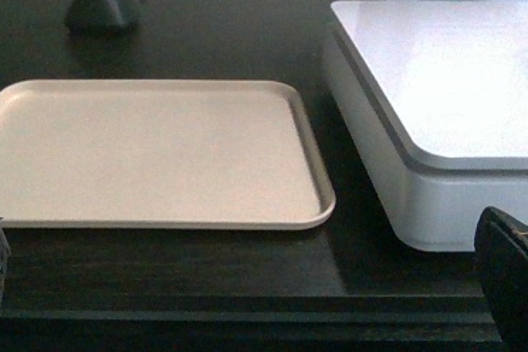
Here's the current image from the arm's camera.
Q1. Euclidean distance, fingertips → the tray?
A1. 0.401 m

